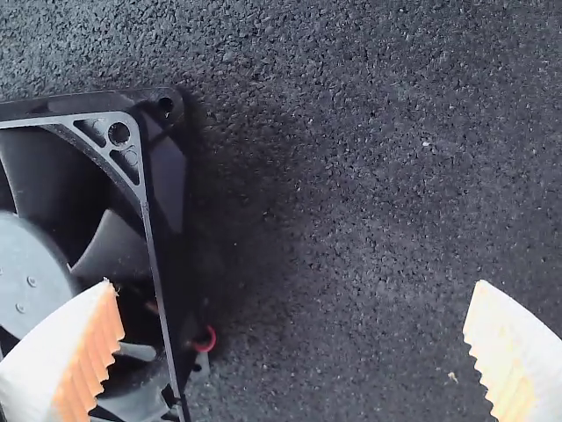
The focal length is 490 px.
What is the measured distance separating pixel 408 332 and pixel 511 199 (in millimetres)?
49

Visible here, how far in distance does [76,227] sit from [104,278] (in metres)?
0.014

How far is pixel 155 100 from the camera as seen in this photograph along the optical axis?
0.358ft

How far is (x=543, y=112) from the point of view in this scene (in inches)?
4.09

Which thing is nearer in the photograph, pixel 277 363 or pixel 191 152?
pixel 191 152

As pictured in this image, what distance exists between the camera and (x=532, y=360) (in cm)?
9.0

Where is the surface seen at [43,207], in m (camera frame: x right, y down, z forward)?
(-0.057, -0.003, 0.100)

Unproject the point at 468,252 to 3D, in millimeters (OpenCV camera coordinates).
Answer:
(49, 8, 123)

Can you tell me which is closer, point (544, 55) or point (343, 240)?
point (544, 55)

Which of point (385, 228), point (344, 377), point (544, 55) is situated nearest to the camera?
point (544, 55)

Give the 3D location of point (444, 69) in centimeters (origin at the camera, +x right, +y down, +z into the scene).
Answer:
(3.7, -3.6, 10.4)

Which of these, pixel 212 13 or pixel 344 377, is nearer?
pixel 212 13

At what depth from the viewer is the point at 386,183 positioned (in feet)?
0.386

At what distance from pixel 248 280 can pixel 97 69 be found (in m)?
0.072

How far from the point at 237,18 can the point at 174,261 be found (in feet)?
0.195

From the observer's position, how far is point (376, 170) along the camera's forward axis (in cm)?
11.7

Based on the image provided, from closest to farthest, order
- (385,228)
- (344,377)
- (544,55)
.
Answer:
(544,55) → (385,228) → (344,377)

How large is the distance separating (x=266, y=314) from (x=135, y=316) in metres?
0.040

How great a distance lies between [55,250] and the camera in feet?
0.334

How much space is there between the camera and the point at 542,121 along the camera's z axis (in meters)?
0.105

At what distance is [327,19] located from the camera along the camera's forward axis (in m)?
0.103

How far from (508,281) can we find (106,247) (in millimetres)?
108

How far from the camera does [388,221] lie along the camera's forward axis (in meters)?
0.122
